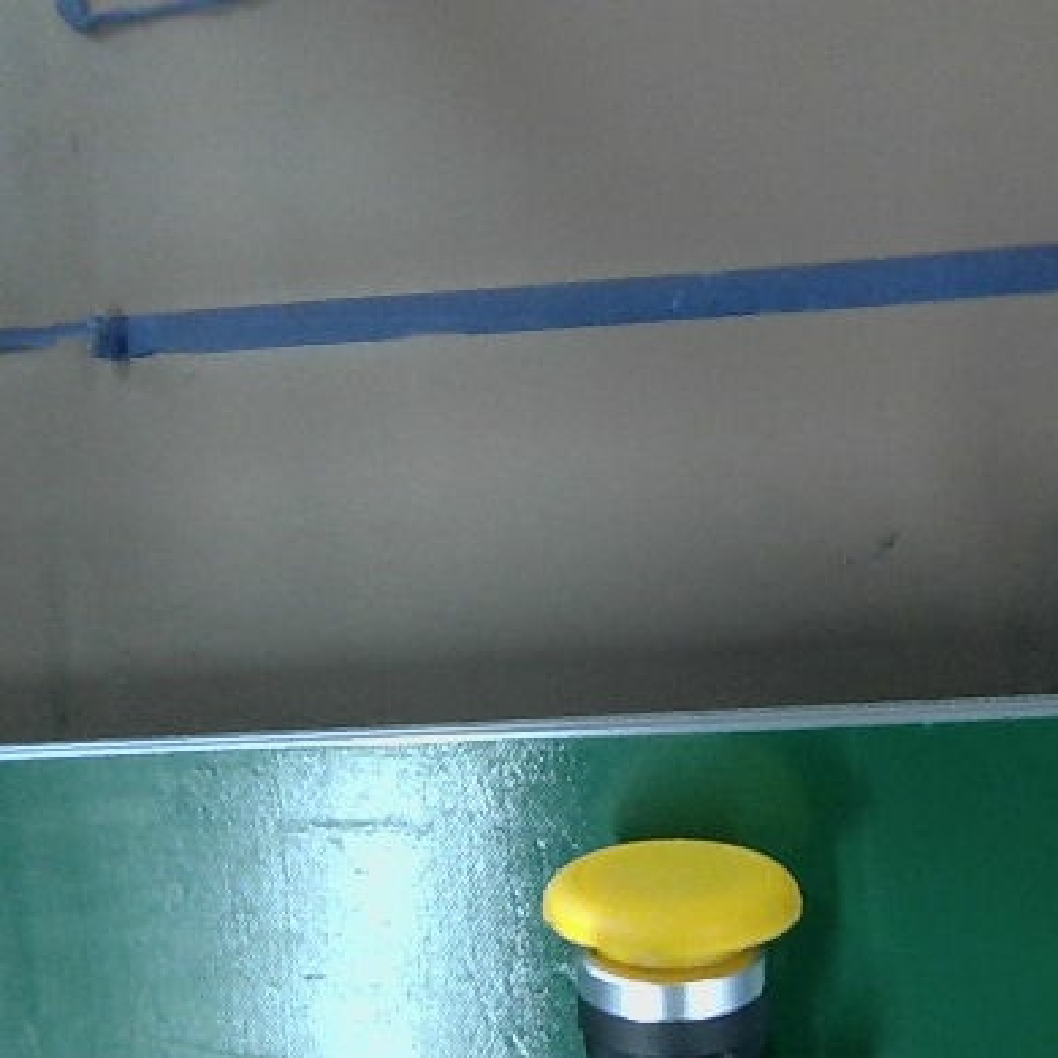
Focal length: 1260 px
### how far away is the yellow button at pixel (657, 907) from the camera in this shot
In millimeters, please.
Its depth is about 199 mm.

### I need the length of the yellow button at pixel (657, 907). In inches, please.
Around 1.6 in long.

